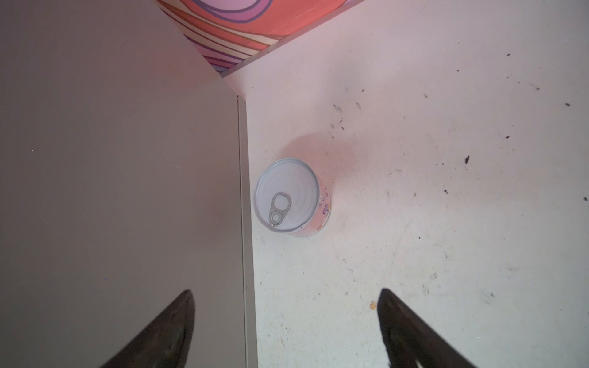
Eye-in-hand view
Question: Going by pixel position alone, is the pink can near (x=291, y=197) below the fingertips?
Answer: no

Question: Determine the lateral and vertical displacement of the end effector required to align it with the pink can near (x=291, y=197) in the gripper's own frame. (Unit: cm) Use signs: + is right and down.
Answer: (+1.2, +2.0)

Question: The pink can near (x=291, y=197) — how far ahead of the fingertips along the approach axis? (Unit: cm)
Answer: 12.2

